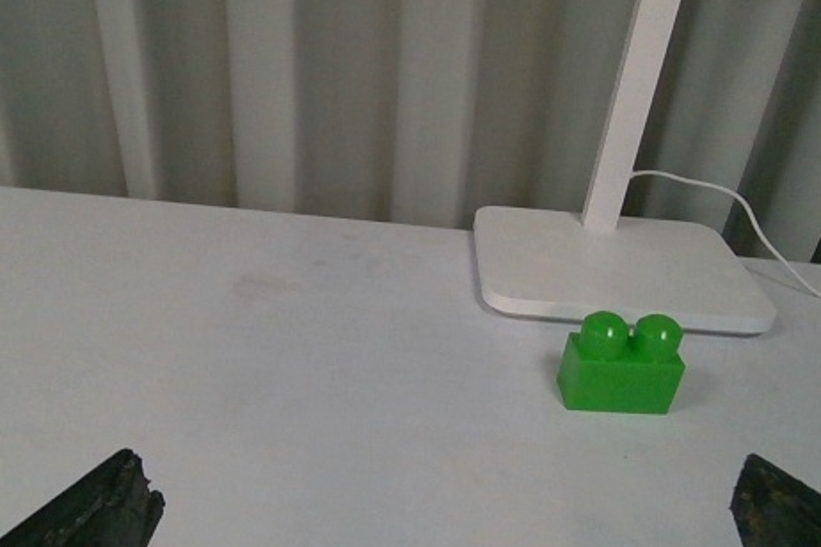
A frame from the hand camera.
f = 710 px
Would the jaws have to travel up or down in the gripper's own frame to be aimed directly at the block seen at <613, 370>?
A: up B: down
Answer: B: down
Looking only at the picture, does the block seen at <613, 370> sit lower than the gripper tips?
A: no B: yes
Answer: A: no
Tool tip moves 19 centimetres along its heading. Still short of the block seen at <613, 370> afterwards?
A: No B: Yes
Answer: B: Yes
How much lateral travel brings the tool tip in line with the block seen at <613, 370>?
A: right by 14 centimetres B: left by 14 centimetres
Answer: A: right by 14 centimetres
